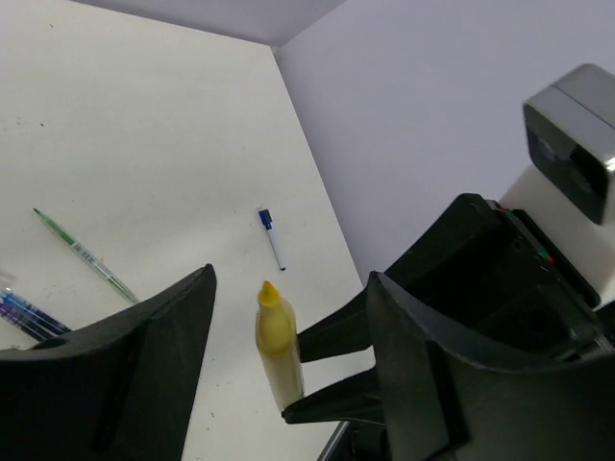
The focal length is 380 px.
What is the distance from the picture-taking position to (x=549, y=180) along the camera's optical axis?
14.8 centimetres

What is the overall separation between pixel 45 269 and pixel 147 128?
0.712ft

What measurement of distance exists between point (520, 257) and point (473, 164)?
61.1 centimetres

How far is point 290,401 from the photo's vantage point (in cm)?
16.3

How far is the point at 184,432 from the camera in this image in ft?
0.380

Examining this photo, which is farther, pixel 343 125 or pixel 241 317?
pixel 343 125

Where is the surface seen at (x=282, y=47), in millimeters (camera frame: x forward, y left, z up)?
(812, 50, 403)

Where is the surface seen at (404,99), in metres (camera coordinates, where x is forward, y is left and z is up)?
(0.723, -0.189, 0.258)

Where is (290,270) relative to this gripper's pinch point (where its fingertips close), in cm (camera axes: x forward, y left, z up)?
(49.3, 2.0, -4.6)

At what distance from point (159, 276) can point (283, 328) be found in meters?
0.353

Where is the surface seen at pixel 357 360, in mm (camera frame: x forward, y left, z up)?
(739, -102, -252)

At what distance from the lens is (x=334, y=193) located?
2.793 ft

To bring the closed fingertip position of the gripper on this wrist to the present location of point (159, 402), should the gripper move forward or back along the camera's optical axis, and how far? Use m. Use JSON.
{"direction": "back", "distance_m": 0.055}

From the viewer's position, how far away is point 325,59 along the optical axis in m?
0.775

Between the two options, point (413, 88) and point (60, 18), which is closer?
point (60, 18)

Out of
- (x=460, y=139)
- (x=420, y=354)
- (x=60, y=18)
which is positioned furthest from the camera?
(x=460, y=139)

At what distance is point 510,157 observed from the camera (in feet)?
2.178

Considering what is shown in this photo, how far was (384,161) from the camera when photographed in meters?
0.777

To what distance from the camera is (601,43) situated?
22.26 inches

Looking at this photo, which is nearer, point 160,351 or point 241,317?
point 160,351

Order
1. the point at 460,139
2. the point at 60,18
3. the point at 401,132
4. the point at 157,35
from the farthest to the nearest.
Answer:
the point at 401,132, the point at 460,139, the point at 157,35, the point at 60,18

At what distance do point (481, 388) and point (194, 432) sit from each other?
1.485ft

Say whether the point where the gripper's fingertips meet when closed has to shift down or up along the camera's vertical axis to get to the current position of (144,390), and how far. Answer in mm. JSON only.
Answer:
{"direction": "down", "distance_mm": 19}

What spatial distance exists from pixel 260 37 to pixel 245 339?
0.576 metres

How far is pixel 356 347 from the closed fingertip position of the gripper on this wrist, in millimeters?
72

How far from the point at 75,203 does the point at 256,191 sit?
0.939 feet

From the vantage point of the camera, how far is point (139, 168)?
1.496ft
